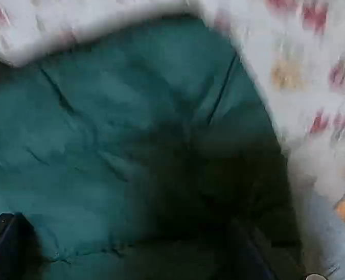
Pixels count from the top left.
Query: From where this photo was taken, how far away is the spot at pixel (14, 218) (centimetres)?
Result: 9.7cm
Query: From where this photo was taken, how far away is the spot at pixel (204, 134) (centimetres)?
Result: 11.3cm
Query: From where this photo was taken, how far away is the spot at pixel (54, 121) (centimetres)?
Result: 11.7cm
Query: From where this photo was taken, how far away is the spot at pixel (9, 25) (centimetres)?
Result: 19.9cm
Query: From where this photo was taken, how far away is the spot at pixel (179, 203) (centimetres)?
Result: 10.3cm
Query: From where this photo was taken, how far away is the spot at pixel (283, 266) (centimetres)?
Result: 7.9cm
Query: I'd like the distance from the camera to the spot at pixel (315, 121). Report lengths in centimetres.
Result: 20.9cm
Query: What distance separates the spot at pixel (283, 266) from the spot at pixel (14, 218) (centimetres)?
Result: 8.8cm
